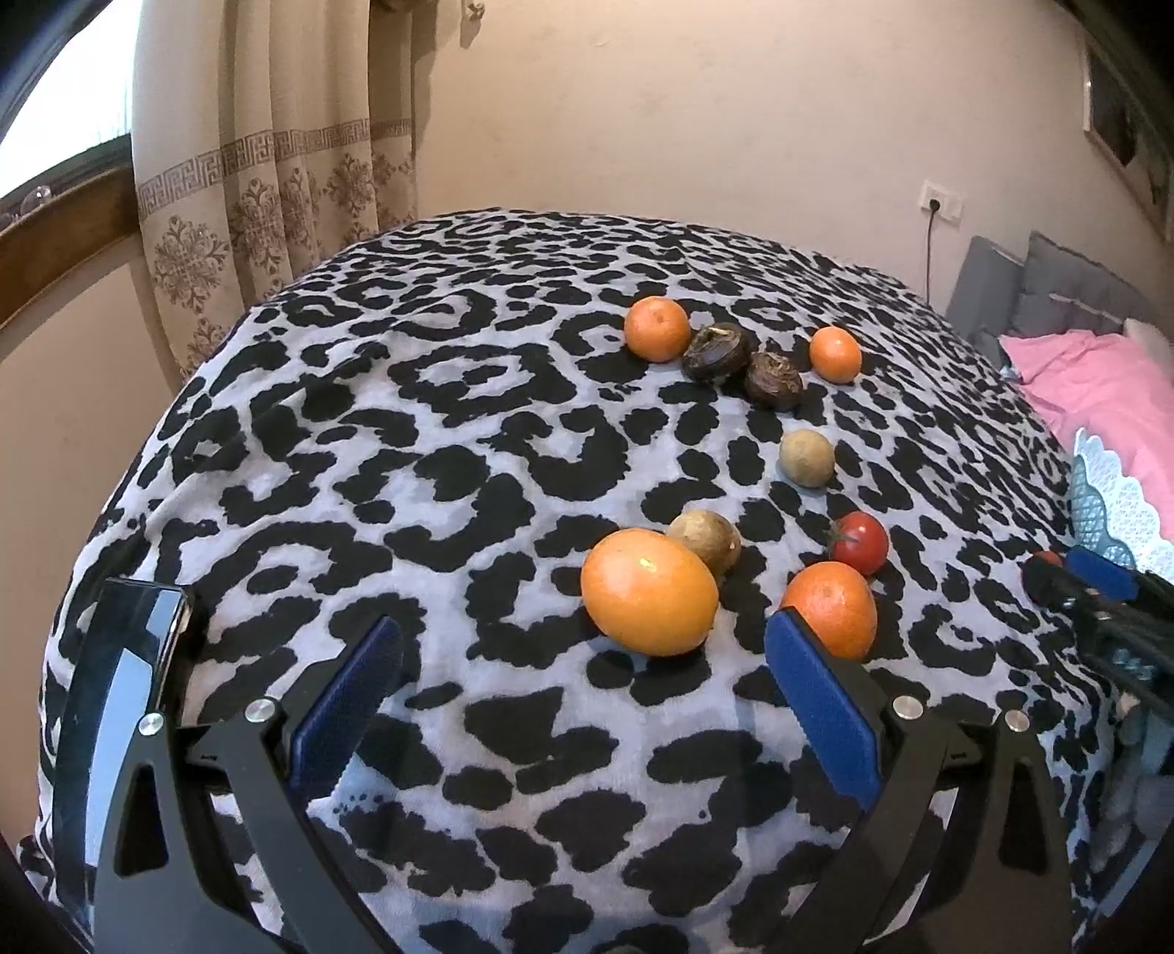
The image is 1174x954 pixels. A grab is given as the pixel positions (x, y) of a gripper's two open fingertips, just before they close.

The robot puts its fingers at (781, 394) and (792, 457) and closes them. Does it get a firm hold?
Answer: No

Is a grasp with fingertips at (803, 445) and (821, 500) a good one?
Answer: Yes

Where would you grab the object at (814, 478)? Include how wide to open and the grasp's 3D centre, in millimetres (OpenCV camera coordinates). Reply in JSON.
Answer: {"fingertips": [[768, 430], [823, 516]], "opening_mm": 59, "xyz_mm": [102, -7, 201]}

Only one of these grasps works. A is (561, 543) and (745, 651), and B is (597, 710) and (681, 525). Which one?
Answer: A

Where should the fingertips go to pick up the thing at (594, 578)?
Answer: [[550, 556], [743, 650]]

